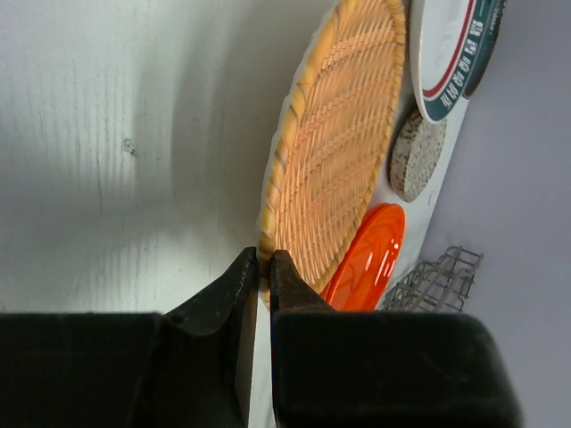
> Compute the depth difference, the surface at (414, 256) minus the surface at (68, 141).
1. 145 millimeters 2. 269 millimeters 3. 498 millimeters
3
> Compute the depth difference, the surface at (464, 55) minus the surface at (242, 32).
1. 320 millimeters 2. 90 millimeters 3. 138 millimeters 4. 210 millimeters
4
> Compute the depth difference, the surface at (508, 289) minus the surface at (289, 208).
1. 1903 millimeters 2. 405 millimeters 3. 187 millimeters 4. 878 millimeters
2
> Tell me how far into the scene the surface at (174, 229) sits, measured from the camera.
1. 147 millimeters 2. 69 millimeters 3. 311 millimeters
1
